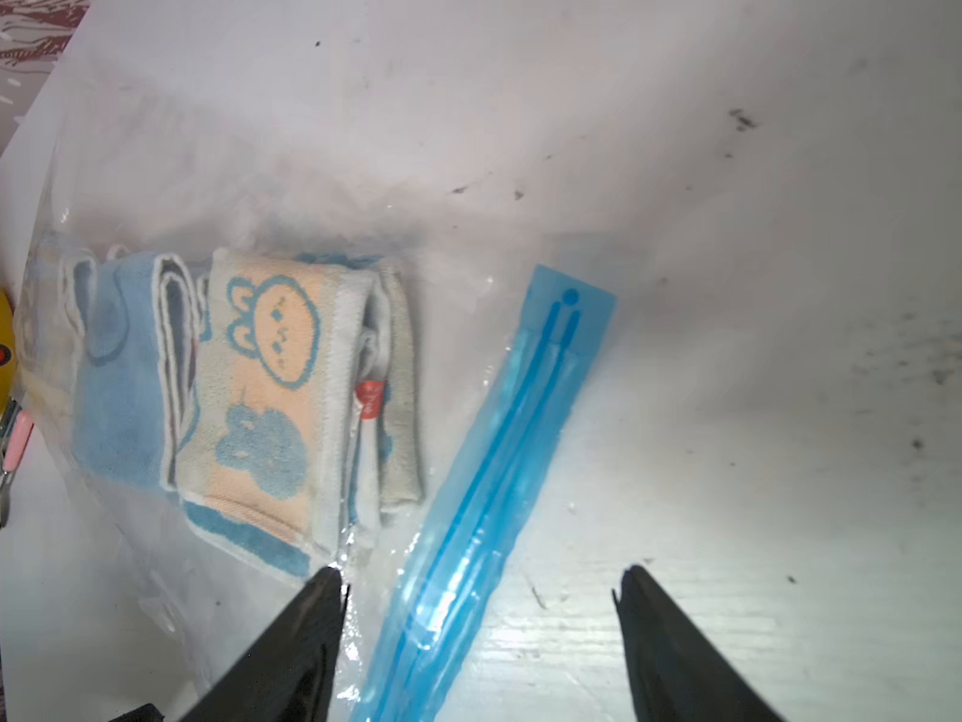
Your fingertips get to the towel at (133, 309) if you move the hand 21.4 cm left, 0.1 cm up and 16.8 cm forward.
